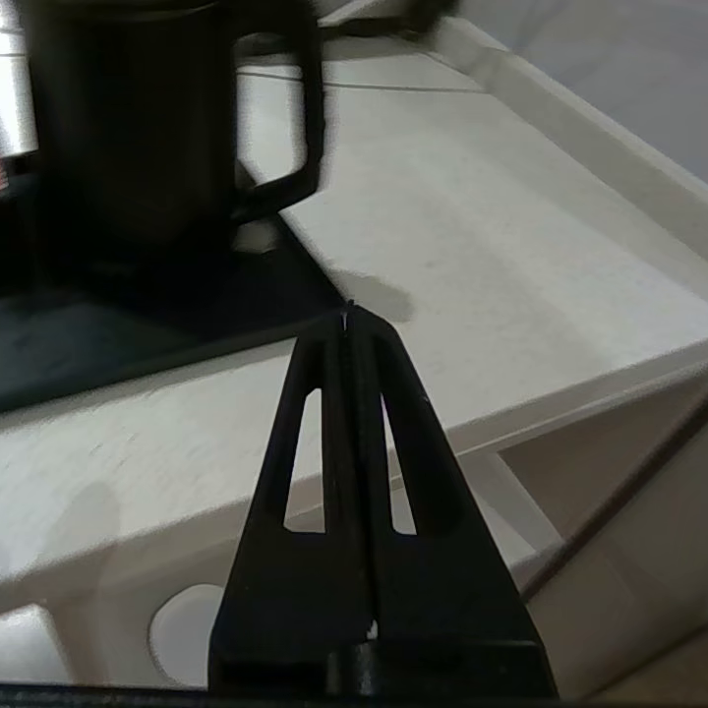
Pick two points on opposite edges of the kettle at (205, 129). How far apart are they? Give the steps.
True size: about 15.8 cm
Endpoints: (37, 129), (324, 129)
Apparent size = 324 - 37 = 287 px
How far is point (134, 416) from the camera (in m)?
0.348
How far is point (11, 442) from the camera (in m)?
0.326
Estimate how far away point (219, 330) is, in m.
0.395
